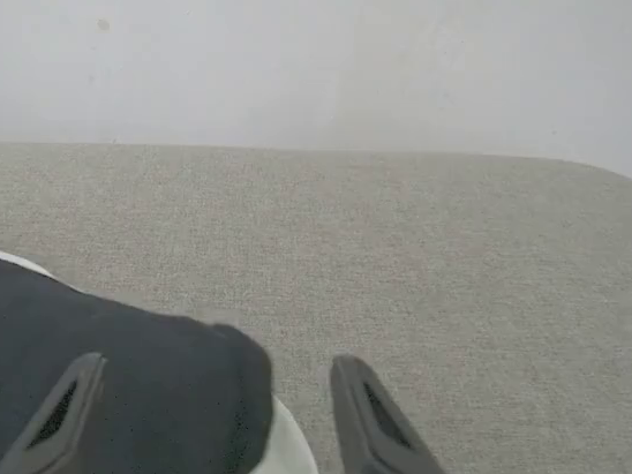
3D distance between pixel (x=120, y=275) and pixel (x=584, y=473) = 21.9 cm
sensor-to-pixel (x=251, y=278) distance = 29.0 cm
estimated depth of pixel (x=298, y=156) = 43.5 cm
